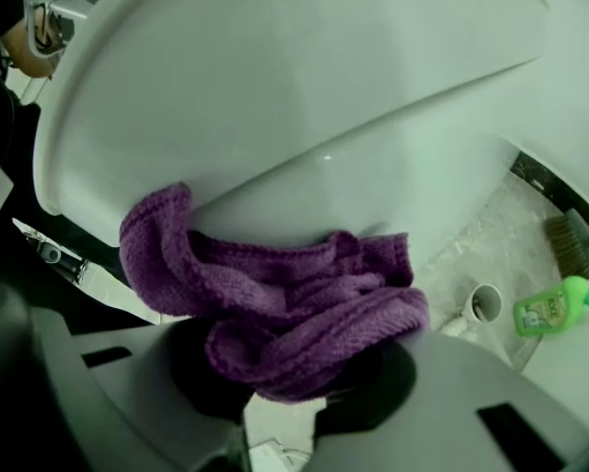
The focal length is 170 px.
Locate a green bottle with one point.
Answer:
(557, 305)

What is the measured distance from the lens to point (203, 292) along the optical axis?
6.8 centimetres

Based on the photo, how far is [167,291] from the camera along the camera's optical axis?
0.068m

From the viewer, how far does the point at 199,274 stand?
0.220ft

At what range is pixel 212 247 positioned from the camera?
0.082m

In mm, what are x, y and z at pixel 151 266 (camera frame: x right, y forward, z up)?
(-65, 66, -15)

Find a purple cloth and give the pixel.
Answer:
[281, 302]

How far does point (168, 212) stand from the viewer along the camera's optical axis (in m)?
0.063

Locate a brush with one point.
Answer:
[575,240]

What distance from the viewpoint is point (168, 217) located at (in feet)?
0.209

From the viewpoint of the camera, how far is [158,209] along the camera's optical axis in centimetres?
6.2

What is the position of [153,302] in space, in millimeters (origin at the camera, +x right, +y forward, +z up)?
(-65, 67, -33)

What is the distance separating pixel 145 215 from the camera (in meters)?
0.060
